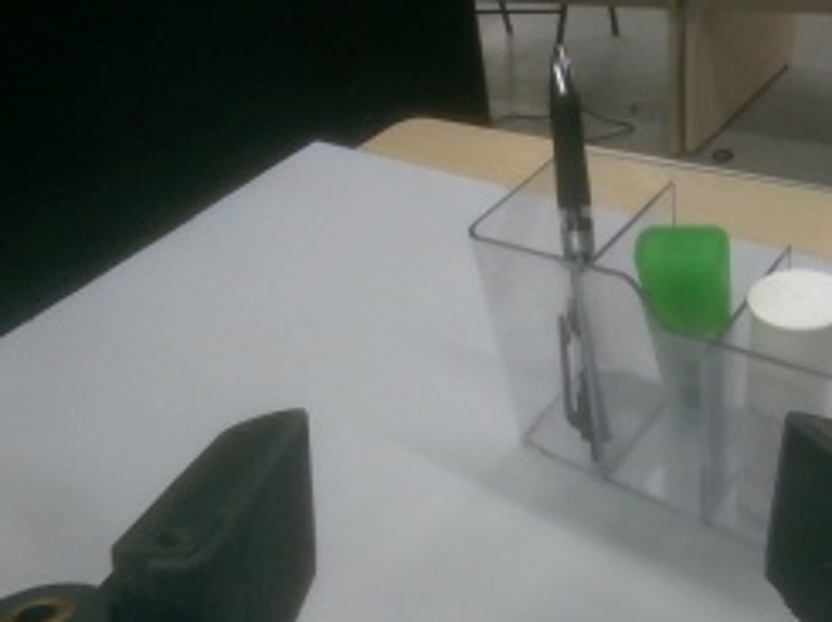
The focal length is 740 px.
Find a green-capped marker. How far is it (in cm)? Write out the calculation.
Pixel: (684, 253)
Edge pixels: (640, 280), (728, 280)
Size in pixels = 728 - 640 = 88 px
Physical size ≈ 2.3 cm
Depth = focal length · physical size / size in pixels = 740 · 2.3 / 88 = 19.3 cm
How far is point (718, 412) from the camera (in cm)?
22.2
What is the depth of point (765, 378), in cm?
20.1
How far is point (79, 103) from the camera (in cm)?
100.6
